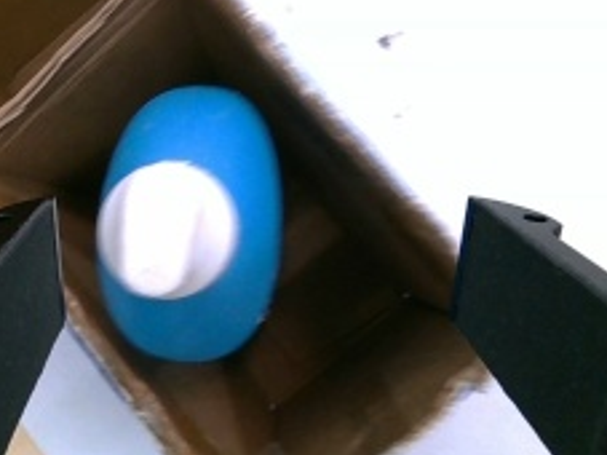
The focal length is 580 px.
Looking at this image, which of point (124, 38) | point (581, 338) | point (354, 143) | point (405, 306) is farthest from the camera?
point (405, 306)

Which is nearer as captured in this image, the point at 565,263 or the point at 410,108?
the point at 565,263

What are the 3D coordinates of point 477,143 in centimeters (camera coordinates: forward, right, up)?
(33.4, 9.2, 4.6)

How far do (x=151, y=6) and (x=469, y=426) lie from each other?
0.870 ft

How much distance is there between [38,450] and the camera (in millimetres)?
325

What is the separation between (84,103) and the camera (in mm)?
200

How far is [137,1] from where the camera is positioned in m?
0.17

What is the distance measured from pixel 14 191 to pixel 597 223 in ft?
0.95

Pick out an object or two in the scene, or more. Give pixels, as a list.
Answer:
- blue bottle (191, 231)

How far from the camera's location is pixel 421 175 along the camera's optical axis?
332mm

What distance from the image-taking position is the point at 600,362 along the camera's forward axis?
7.7cm

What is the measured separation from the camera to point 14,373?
3.08 inches

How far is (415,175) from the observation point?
33.2cm

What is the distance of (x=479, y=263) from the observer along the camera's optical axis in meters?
0.10

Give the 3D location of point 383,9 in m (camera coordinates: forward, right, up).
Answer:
(0.336, 0.044, 0.123)

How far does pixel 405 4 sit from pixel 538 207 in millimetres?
133

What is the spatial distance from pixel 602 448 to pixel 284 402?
250 mm

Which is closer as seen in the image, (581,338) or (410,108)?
(581,338)
